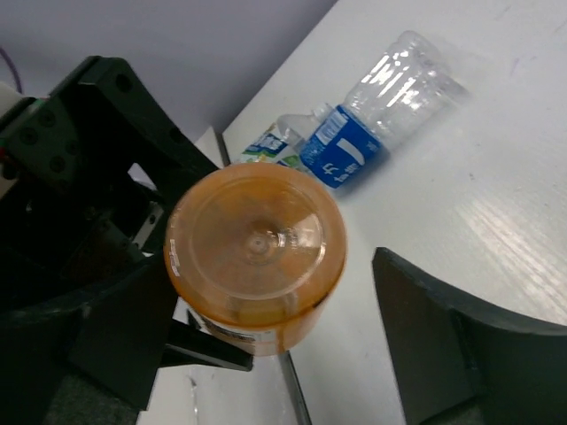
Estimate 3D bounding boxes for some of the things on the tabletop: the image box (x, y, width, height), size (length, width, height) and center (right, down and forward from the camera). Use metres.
- clear plastic bottle: [277, 31, 189, 157], [0.179, 0.109, 0.061], [0.089, -0.117, 0.377] m

